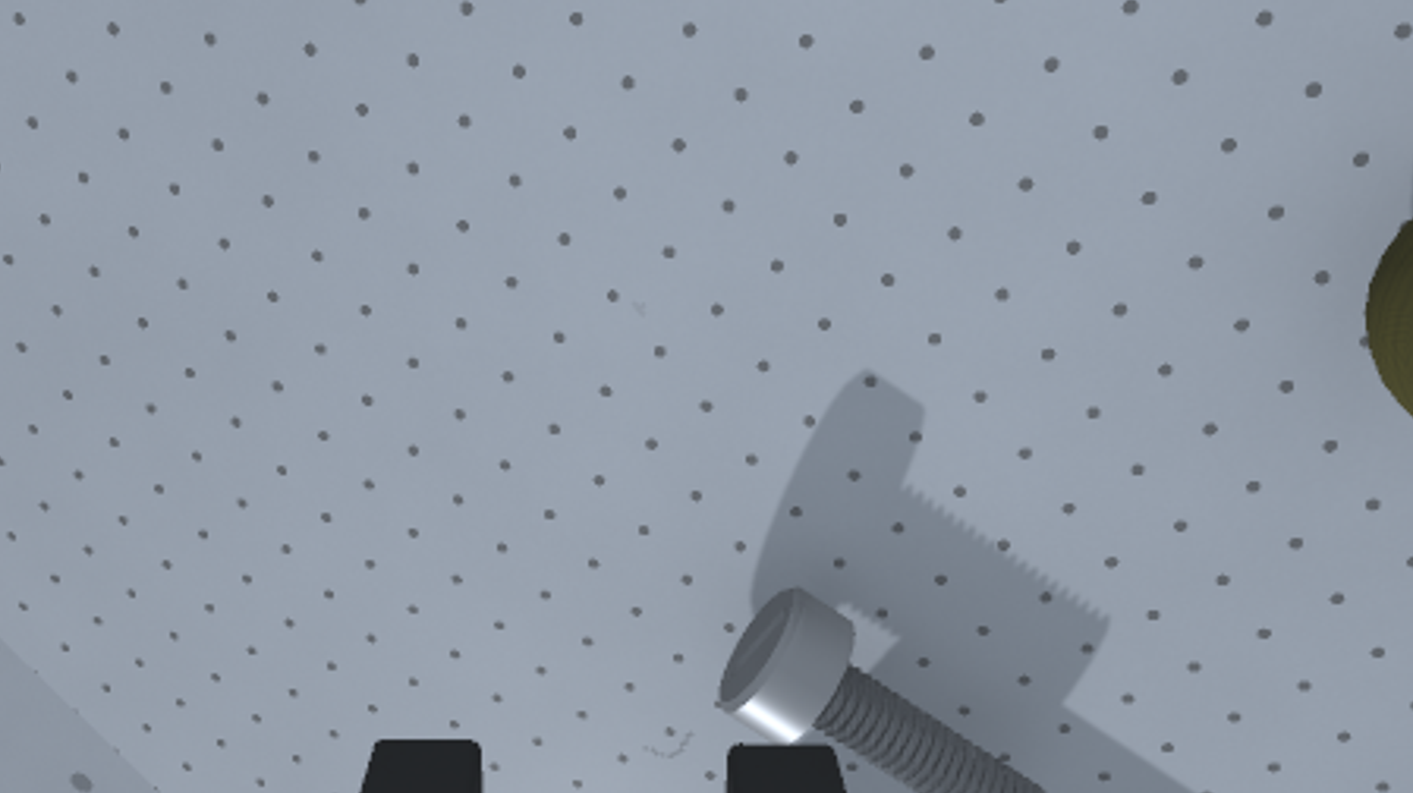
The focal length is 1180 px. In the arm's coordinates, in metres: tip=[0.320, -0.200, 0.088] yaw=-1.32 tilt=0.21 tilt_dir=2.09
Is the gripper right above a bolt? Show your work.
Bolt: pixel (879, 725)
Going straight down, the gripper lands at: (688, 493)
Error right in the image ≈ 0.027 m
Error up in the image ≈ -0.023 m
Image right, in the arm's axes = (cos(yaw), sin(yaw)) = (cos(-1.32), sin(-1.32)) = (0.248, -0.969)
Image up, in the arm's axes = (-sin(yaw), cos(yaw)) = (0.969, 0.248)
Move = error right * image right + error up * image up = 0.027 * (0.248, -0.969) + (-0.023) * (0.969, 0.248) = (-0.016, -0.032) m
Goal = tip + move = (0.320, -0.200) + (-0.016, -0.032) = (0.304, -0.232) m
Length of the move = sqrt((-0.016)^2 + (-0.032)^2) = 0.036 m
Lined up (within 0.02 m)? 0.036 >= 0.02, so no
